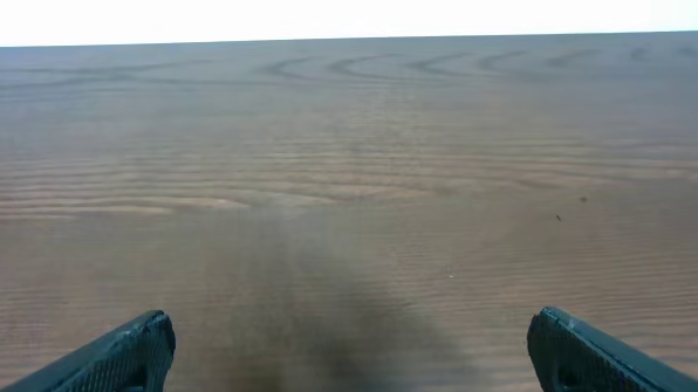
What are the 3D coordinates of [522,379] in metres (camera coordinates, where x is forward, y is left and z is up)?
(0.220, -0.102, -0.108)

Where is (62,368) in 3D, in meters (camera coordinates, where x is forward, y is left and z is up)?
(0.064, 0.049, -0.029)

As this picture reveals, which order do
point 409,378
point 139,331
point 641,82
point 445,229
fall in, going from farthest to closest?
point 641,82 → point 445,229 → point 409,378 → point 139,331

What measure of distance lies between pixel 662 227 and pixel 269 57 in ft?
1.563

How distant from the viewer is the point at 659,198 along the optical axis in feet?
1.089

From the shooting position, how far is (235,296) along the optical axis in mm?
257

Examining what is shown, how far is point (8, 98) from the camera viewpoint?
17.10 inches

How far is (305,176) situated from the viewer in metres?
0.346

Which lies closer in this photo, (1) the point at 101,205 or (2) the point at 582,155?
(1) the point at 101,205

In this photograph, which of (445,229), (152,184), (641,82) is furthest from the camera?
(641,82)

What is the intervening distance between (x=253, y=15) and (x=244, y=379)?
19.73 inches

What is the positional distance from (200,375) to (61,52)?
533 millimetres

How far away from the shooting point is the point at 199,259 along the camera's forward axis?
0.915 feet

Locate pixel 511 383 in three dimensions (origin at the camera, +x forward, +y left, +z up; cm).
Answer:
(21.9, -9.4, -10.9)

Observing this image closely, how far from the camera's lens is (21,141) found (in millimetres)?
379

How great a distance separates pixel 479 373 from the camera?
0.731 feet

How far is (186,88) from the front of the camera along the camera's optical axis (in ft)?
1.499

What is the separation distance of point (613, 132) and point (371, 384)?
0.375 metres

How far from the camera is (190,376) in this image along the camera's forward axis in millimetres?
220

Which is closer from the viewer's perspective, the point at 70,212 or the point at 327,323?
the point at 327,323

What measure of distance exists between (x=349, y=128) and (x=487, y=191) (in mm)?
155

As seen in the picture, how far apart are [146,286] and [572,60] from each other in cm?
59.1

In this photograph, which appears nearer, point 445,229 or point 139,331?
point 139,331
